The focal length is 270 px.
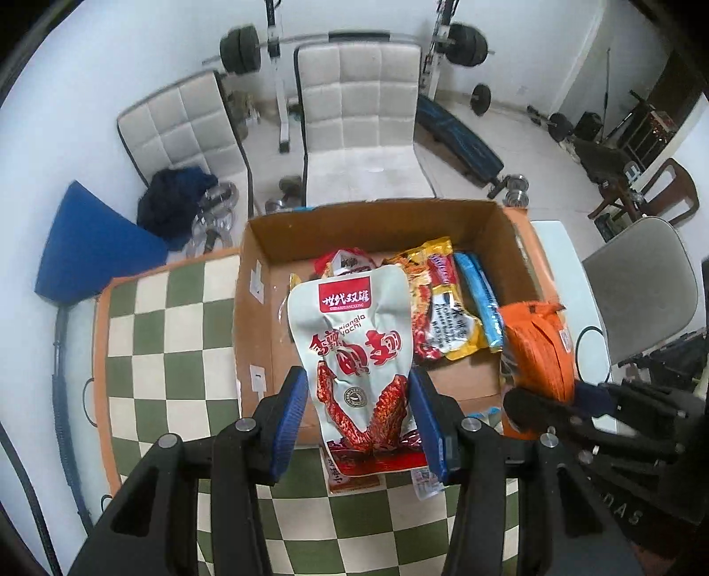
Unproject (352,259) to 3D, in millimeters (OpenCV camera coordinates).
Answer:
(-6, -56, 366)

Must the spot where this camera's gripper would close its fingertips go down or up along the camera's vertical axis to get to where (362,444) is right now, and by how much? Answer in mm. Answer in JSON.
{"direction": "down", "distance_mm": 40}

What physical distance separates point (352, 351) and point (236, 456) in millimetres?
67

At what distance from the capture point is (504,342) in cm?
12.1

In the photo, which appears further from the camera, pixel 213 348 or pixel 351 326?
pixel 213 348

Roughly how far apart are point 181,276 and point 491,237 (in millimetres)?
494

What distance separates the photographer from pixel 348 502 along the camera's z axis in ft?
0.963

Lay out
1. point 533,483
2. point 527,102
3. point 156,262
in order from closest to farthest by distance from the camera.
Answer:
point 533,483 → point 156,262 → point 527,102

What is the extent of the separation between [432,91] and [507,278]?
1777 millimetres

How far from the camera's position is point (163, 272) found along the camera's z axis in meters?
0.395

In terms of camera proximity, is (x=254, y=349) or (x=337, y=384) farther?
(x=254, y=349)

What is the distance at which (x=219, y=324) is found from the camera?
14.50 inches

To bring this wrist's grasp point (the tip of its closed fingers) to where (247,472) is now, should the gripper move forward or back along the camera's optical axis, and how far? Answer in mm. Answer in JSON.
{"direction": "back", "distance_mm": 72}

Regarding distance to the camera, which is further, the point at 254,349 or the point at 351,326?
the point at 254,349

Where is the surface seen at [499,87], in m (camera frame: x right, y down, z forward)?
(1.230, -1.833, 1.551)

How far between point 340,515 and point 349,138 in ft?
3.395

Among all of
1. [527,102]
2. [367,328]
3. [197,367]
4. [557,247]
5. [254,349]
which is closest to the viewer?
[367,328]

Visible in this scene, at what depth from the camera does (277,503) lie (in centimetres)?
28.8

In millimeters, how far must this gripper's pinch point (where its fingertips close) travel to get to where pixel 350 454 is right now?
50

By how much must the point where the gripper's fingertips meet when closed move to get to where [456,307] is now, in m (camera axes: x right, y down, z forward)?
(0.126, -0.027, 0.196)

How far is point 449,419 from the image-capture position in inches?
3.20

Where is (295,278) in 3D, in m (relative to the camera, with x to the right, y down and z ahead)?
(-0.082, -0.031, 0.359)

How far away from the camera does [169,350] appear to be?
352 mm

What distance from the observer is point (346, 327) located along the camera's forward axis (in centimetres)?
11.6

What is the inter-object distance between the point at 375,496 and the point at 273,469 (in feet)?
1.050

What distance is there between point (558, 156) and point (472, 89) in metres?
0.927

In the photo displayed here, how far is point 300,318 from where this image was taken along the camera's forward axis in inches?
4.82
